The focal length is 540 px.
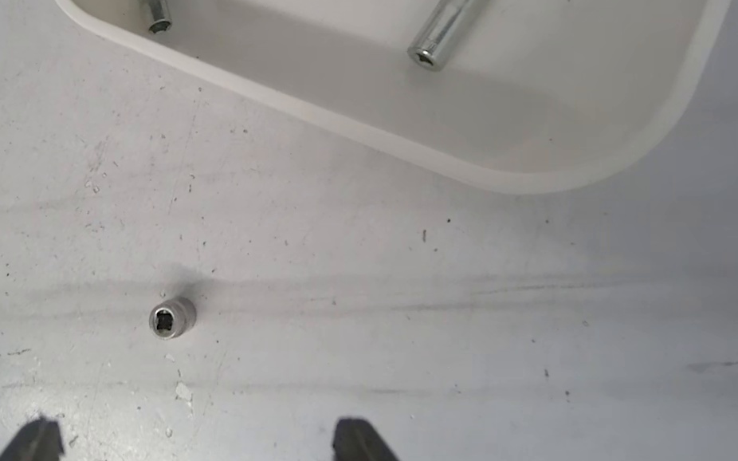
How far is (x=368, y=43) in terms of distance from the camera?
0.835 ft

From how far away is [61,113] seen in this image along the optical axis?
0.251 metres

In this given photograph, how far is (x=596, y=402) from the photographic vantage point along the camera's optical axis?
256mm

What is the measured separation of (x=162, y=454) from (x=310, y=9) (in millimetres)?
209

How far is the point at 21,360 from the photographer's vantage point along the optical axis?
248 mm

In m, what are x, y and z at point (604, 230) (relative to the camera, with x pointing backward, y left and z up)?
(-0.258, -0.089, 0.003)

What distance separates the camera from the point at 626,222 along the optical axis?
0.847ft

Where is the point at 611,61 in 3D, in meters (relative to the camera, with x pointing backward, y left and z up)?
(-0.257, -0.096, 0.067)

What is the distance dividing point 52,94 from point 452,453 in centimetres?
24.6

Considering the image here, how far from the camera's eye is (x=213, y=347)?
251 mm

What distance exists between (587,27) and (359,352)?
0.161 metres

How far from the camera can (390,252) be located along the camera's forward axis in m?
0.255

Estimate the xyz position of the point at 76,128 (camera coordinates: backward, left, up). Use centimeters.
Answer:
(-25.1, 15.2, 4.8)

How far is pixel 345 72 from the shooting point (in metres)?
0.254

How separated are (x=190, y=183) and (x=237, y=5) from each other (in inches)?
3.45

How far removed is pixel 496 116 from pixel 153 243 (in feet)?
0.543

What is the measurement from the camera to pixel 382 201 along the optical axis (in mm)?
256
